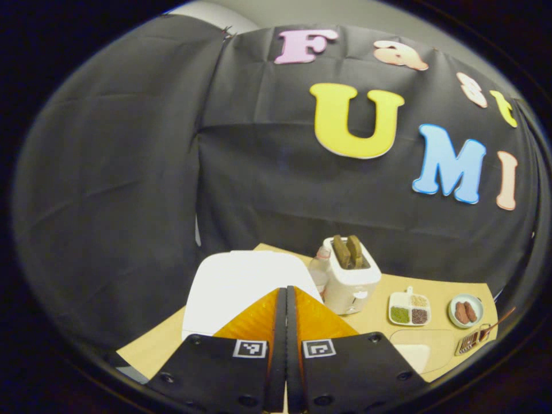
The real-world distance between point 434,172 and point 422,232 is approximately 27.3 centimeters.
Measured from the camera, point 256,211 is 77.1 centimeters away.
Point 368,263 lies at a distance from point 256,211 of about 50.1 centimeters.
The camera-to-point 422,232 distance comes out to 55.3 centimeters.
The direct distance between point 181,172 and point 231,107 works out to 38.1 centimeters.
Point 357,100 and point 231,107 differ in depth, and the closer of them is point 357,100.
